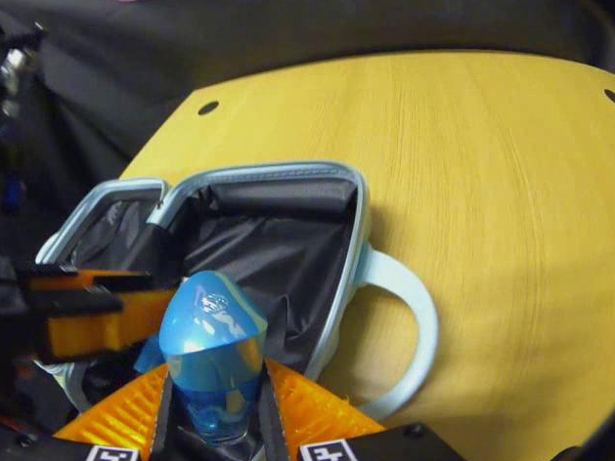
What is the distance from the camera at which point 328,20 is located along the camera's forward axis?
0.490m

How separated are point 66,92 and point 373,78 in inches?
34.34

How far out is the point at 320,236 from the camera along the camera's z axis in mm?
335

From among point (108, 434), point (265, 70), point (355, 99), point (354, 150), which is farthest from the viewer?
point (265, 70)

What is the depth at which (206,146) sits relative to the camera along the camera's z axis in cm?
54.6

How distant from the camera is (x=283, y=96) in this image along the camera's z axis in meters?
0.568

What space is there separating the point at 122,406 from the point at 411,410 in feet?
0.759

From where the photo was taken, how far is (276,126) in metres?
0.512

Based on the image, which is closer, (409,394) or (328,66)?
(409,394)

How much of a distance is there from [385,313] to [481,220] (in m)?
0.152

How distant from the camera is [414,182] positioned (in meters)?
0.358

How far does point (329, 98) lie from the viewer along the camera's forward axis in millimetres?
515

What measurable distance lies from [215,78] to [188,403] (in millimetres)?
765

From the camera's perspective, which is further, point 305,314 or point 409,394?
point 305,314

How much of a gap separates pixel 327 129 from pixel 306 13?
30.1 centimetres

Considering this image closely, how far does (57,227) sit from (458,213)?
1.047m

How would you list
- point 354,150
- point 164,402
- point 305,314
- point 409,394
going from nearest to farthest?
point 164,402 → point 409,394 → point 305,314 → point 354,150

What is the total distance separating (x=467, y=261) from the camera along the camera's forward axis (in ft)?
0.928

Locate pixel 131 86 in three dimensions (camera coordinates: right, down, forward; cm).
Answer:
(-45.0, -46.1, 67.1)

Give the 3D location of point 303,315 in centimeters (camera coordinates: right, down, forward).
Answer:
(-0.1, 8.7, 27.6)

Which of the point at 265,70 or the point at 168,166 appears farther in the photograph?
the point at 265,70

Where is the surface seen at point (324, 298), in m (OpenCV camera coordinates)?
(0.017, 0.069, 0.279)

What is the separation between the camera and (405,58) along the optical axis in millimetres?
527
